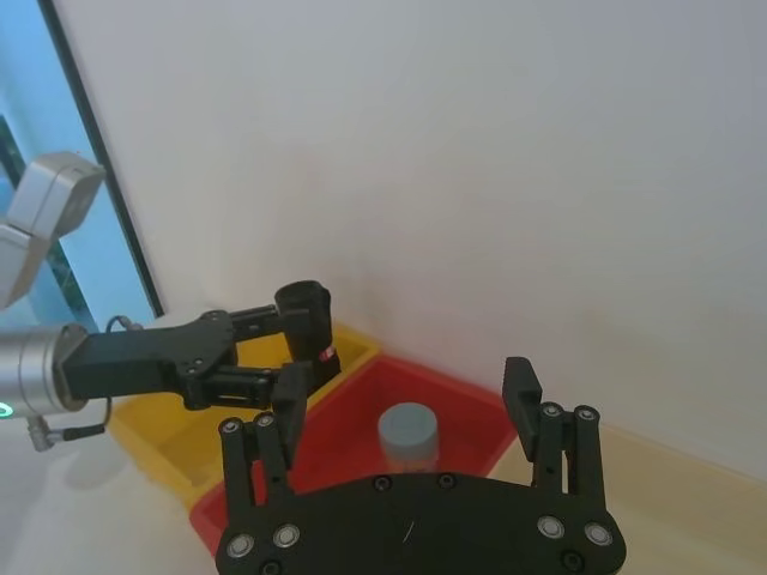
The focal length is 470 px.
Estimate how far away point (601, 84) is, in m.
0.29
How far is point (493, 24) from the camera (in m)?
0.32
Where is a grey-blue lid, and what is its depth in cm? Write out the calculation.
Location: (409, 430)
Edge pixels: (379, 431), (438, 431)
Apparent size = 438 - 379 = 59 px
Actual size ≈ 4.9 cm
Distance from the camera = focal length * actual size / apparent size = 470 * 4.9 / 59 = 39.0 cm
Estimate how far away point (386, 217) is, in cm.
46.0
